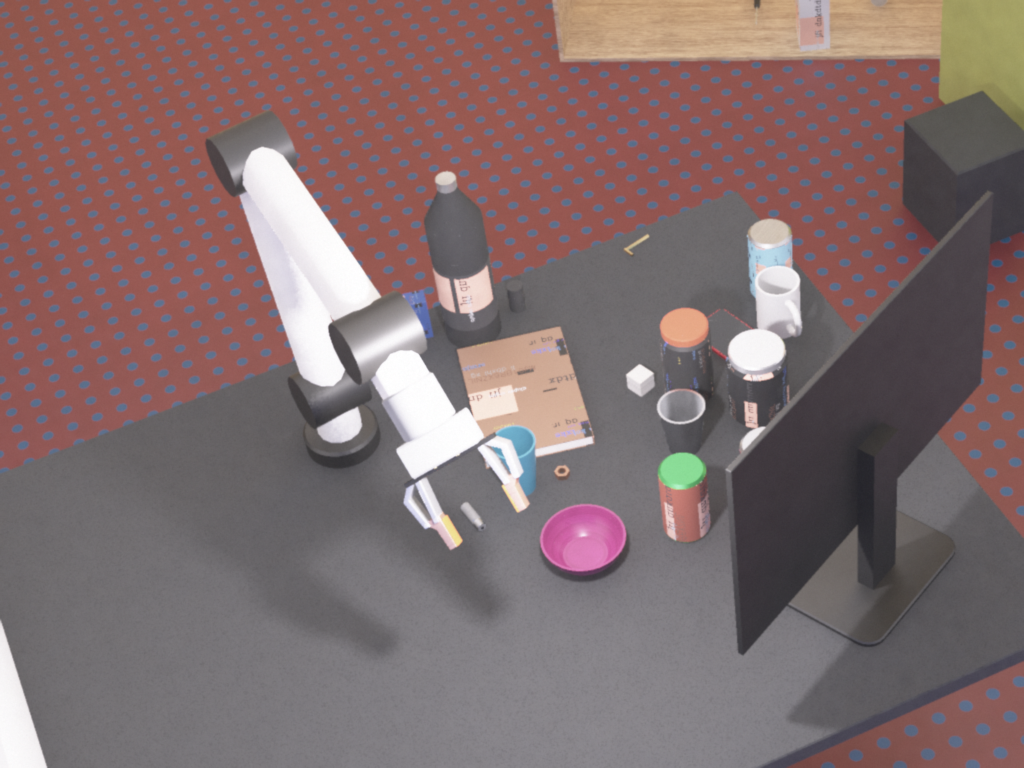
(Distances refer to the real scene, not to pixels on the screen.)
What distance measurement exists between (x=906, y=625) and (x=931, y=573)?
0.289ft

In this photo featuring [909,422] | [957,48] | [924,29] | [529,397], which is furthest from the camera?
[924,29]

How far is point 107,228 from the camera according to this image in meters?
4.538

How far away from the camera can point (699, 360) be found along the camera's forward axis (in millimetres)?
2946

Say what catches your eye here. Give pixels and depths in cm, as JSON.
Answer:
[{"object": "monitor", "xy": [861, 457], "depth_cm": 255.9}, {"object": "jar", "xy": [687, 352], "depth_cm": 292.8}]

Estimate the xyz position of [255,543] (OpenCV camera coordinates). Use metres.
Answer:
(-0.371, 0.231, 2.936)

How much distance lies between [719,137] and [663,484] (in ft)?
6.168

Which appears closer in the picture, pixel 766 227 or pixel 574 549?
pixel 574 549

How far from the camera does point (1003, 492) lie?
3706 millimetres

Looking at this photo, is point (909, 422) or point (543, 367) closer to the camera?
point (909, 422)

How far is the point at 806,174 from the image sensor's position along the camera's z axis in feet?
14.368

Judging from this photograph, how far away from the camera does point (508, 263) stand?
14.098 feet

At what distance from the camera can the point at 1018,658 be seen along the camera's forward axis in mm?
2659

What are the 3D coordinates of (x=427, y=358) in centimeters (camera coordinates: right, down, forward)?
(-13.1, -4.0, 315.7)

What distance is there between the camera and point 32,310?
4.376m

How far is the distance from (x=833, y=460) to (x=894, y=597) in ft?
1.002

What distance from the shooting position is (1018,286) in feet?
13.343

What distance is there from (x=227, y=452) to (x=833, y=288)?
1.544 m
